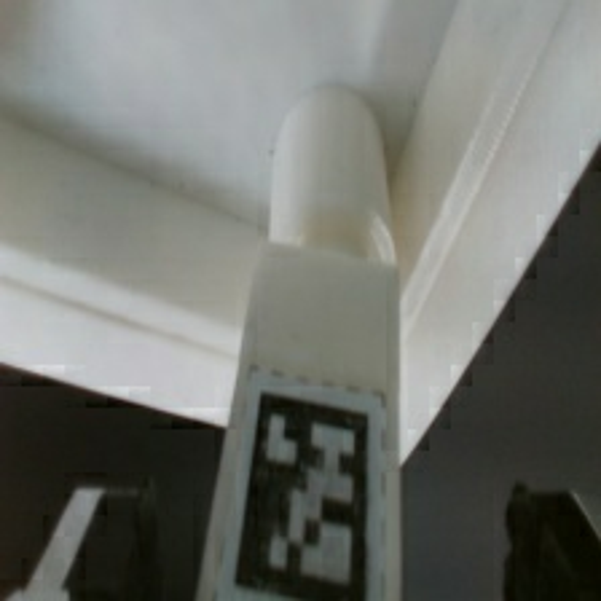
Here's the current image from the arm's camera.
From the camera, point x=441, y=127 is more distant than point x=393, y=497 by 3 cm.
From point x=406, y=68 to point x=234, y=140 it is 5 cm.
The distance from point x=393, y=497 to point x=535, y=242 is 6 cm.
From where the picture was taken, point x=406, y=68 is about 11 cm away.
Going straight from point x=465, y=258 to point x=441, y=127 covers 2 cm.
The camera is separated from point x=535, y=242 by 10 cm.
